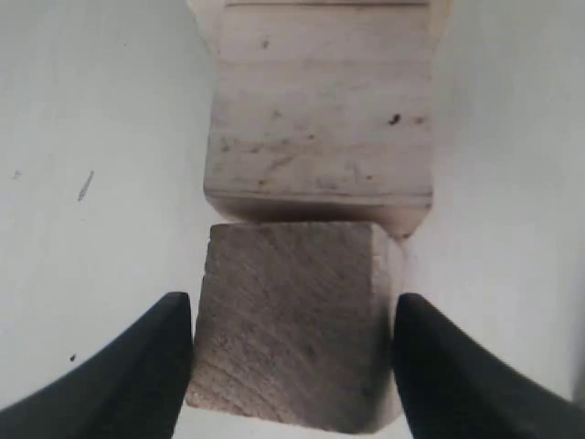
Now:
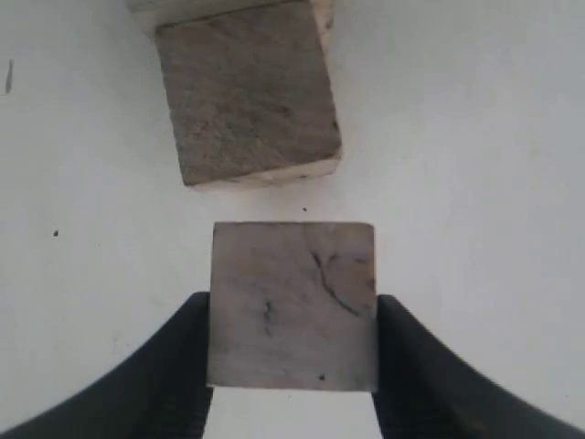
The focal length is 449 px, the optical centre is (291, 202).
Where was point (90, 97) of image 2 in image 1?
[151, 228]
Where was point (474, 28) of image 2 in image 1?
[576, 258]
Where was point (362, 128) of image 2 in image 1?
hidden
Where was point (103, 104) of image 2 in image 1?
[160, 238]
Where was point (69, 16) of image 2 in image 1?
[156, 146]
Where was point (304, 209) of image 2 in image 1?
hidden
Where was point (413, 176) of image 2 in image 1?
hidden
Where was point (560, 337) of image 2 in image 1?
out of view
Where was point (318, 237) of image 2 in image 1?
moved
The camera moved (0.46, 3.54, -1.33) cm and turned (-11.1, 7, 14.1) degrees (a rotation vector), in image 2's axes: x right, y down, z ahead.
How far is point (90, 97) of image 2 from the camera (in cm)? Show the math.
Same point in image 1: (151, 228)
Lens distortion: small
With the camera's turn undone = (151, 228) rotated by (11.1, -7, -14.1) degrees = (89, 183)
Parallax in y = 183 - 97 = 86 px
Pixels from centre = 183 - 202 = -19 px
Depth = (focal length * move down - pixels from centre * move ahead) / parallax = (449 * 3.54 - (-19) * (-1.33)) / 86 = (1589.46 - 25.27) / 86 = 1564.19 / 86 = 18.2 cm
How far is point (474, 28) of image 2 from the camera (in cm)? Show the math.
Same point in image 1: (576, 258)
Lens distortion: small
With the camera's turn undone = (576, 258) rotated by (11.1, -7, -14.1) degrees = (501, 110)
Parallax in y = 110 - 28 = 82 px
Pixels from centre = 110 - 202 = -92 px
Depth = (focal length * move down - pixels from centre * move ahead) / parallax = (449 * 3.54 - (-92) * (-1.33)) / 82 = (1589.46 - 122.36) / 82 = 1467.1 / 82 = 17.9 cm
